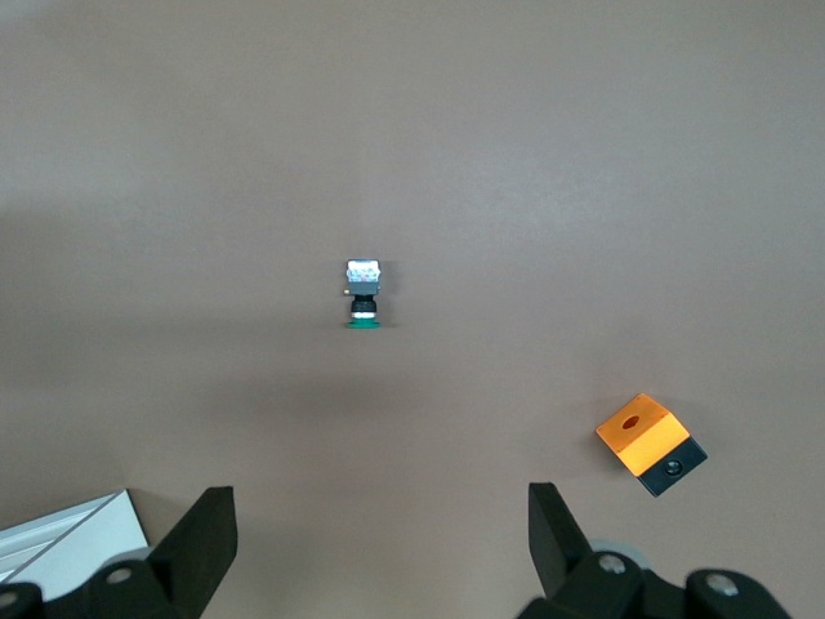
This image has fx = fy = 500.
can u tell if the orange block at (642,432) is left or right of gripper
right

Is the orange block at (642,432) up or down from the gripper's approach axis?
down

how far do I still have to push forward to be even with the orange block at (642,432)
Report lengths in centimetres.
34.3

